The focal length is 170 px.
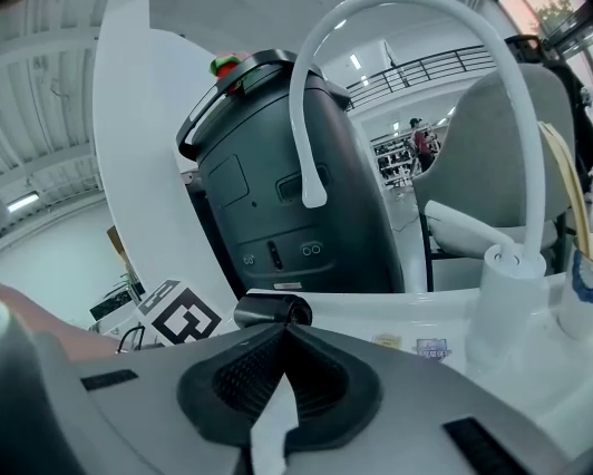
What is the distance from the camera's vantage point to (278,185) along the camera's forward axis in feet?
1.321

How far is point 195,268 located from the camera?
481 mm

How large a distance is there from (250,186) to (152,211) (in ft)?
0.992

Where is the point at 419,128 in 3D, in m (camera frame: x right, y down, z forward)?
(3.536, -3.108, 3.749)

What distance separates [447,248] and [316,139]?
1.552 feet

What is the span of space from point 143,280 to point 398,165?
18.714ft

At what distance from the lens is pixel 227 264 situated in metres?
0.615

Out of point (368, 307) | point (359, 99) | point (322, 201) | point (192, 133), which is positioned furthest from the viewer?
point (359, 99)

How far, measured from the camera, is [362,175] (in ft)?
1.265

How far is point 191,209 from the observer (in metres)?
0.498

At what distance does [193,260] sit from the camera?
480 mm

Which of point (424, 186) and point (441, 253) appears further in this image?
point (441, 253)

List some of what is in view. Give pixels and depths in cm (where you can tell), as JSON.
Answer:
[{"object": "white arched faucet", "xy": [411, 1]}, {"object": "dark grey machine", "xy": [279, 180], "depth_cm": 39.6}]

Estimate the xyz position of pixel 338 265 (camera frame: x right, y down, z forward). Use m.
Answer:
(0.105, 0.071, 0.414)

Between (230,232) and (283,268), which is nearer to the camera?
(283,268)

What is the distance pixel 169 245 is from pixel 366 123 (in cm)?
587.0

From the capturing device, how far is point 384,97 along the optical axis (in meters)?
3.872

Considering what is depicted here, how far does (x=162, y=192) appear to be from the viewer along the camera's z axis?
0.423 m
